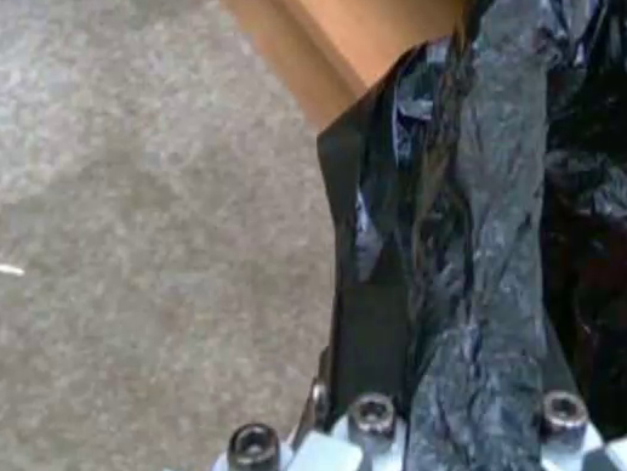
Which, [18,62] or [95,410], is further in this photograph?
[18,62]

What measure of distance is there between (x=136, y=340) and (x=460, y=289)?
0.991ft

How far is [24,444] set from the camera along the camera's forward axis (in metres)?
0.32

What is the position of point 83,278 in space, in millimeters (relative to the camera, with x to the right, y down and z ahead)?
(-139, 20, 376)

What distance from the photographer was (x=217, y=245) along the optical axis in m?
0.42

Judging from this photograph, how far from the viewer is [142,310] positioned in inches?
14.99

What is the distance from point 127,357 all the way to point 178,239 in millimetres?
75

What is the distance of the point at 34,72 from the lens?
1.417ft

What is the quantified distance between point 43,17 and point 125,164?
0.11m

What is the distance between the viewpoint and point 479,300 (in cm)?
10.1

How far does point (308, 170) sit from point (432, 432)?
40.6cm

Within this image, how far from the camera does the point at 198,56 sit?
500 millimetres

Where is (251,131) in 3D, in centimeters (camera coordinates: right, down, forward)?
(-4.8, -6.2, 48.6)

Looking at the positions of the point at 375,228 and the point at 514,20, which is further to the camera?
the point at 375,228

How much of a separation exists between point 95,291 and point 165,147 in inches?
4.13

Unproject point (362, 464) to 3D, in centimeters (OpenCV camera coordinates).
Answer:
(0.7, 2.5, 8.5)

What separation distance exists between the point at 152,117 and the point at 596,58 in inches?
13.68

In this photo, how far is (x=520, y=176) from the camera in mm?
112

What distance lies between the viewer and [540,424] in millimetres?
90

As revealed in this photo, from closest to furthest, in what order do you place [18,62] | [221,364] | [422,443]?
1. [422,443]
2. [221,364]
3. [18,62]

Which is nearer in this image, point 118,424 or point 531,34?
point 531,34

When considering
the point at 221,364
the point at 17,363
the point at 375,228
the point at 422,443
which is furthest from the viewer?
the point at 221,364

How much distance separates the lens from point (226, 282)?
413 mm
